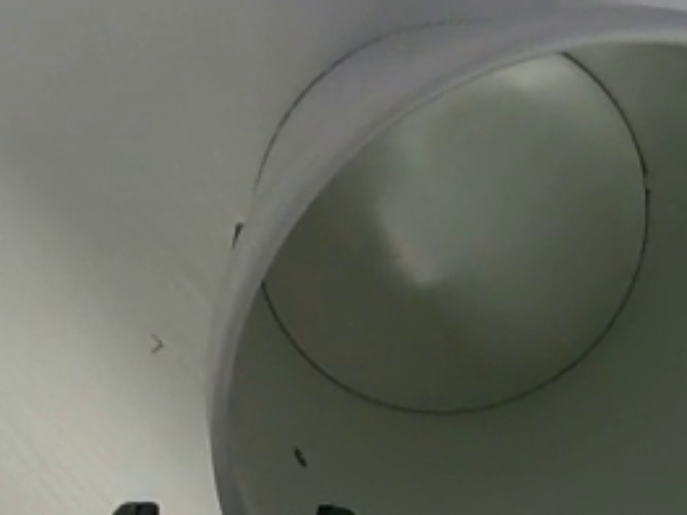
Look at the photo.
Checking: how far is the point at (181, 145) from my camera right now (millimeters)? That's 278 mm.
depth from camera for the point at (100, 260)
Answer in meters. Maybe 0.283 m.
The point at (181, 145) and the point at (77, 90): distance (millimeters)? The distance is about 31 mm.
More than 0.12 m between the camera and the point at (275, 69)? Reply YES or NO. YES
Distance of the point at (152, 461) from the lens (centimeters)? Depth: 29.7 cm.
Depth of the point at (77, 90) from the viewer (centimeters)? It's about 27.4 cm away.
